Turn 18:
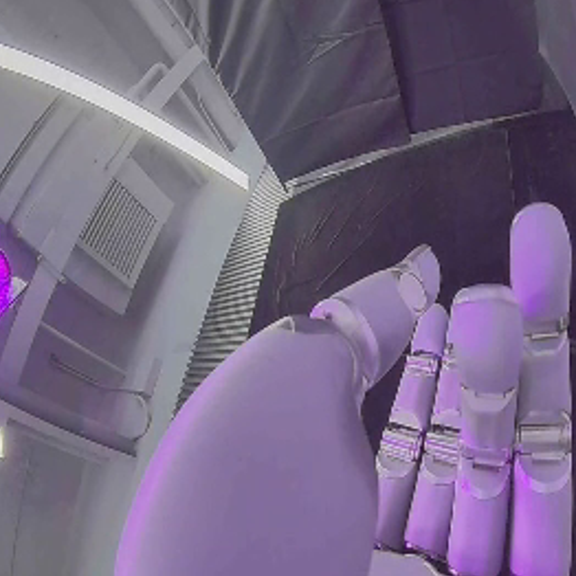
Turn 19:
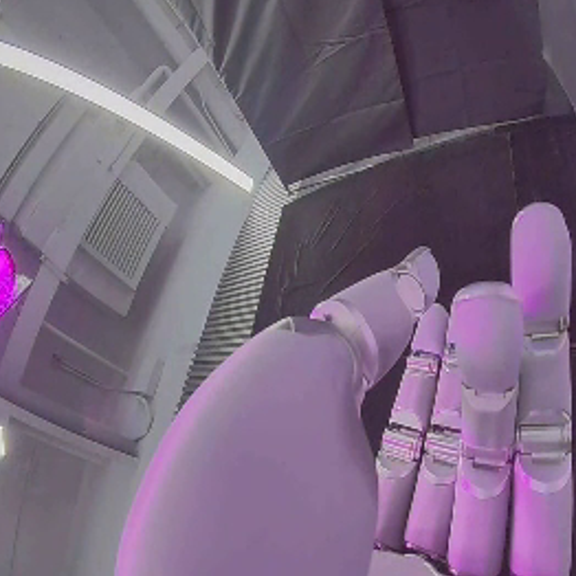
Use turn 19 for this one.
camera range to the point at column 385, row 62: 1.05 m
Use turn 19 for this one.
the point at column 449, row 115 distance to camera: 1.12 m
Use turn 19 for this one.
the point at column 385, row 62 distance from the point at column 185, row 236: 1.71 m
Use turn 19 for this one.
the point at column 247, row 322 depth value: 1.26 m
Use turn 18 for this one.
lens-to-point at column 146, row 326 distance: 2.07 m
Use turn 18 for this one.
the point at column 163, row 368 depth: 1.87 m
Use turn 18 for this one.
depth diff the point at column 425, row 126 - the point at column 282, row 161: -0.31 m
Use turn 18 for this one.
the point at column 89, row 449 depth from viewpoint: 1.43 m
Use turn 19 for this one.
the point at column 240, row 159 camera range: 2.43 m
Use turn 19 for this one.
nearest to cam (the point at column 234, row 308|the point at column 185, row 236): The point at column 234, row 308
